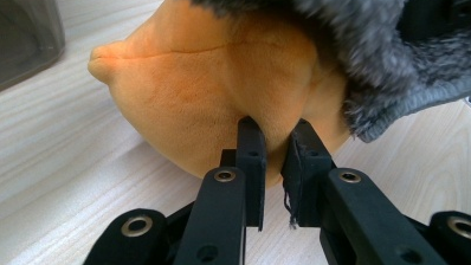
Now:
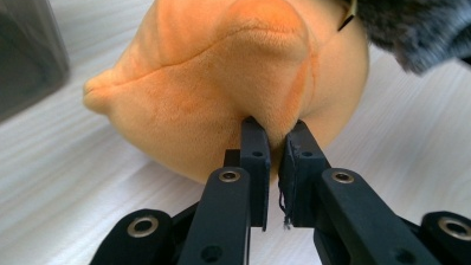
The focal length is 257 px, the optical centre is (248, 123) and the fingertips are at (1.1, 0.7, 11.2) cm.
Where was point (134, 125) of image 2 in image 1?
[132, 101]
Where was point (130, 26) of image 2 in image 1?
[128, 5]
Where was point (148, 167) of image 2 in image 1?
[141, 147]
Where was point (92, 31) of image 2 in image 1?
[88, 7]
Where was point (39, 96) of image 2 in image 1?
[33, 71]
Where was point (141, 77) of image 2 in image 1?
[149, 56]
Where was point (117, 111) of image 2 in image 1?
[119, 84]
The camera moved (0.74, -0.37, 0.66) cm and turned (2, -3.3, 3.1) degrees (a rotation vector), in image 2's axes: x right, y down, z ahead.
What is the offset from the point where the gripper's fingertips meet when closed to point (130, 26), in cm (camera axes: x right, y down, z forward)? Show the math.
In image 1: (128, 5)
Lens distortion: small, but the shift is too small to rely on once the turn is undone
Depth by eye ≈ 24.0 cm
Right of the camera = (x − centre x) × depth ÷ focal length = (130 − 248) × 24.0 ÷ 257 = -11.0 cm
Down from the camera = (y − centre y) × depth ÷ focal length = (26 − 123) × 24.0 ÷ 257 = -9.1 cm
Offset = (right, down, depth) − fingertips = (-11.0, -9.1, 24.0) − (1.1, 0.7, 11.2) = (-12.1, -9.8, 12.8) cm
Between the fingers? no
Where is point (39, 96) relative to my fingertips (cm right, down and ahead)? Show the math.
In image 1: (33, 71)
Lens distortion: small
Without the rotation = (33, 71) rotated by (-2, 3.3, -3.1) degrees = (56, 93)
Parallax in x = 56 − 39 = 17 px
Pixels from centre = 56 − 248 = -192 px
Depth = (focal length × move right − pixels from centre × move ahead) ÷ parallax = (257 × 0.74 − (-192) × 0.66) ÷ 17 = (190.18 − (-126.72)) ÷ 17 = 316.9 ÷ 17 = 18.6 cm
Right of the camera ≈ -15.3 cm
Down from the camera ≈ -2.0 cm
Offset = (right, down, depth) − fingertips = (-15.3, -2.0, 18.6) − (1.1, 0.7, 11.2) = (-16.4, -2.7, 7.4) cm
Between the fingers? no
